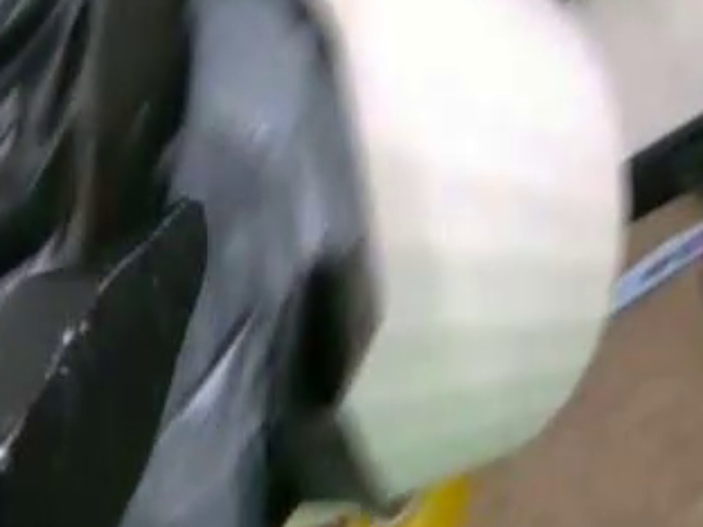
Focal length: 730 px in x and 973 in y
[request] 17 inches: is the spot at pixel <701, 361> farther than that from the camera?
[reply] Yes
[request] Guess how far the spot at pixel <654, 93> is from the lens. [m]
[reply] Roughly 0.568 metres
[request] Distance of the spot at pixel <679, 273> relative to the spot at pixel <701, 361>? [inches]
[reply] Roughly 2.6 inches
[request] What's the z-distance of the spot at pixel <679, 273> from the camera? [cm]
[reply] Roughly 59.3 centimetres
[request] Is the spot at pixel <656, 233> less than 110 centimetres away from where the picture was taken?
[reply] Yes
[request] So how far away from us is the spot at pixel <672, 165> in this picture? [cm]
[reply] Roughly 60.0 centimetres
